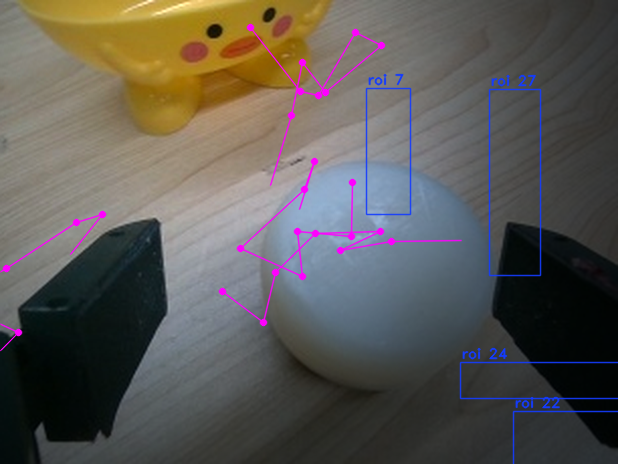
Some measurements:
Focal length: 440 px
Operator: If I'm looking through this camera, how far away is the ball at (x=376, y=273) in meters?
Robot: approx. 0.112 m
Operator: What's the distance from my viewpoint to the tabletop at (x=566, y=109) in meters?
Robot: approx. 0.201 m
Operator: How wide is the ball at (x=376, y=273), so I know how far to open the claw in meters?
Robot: approx. 0.062 m
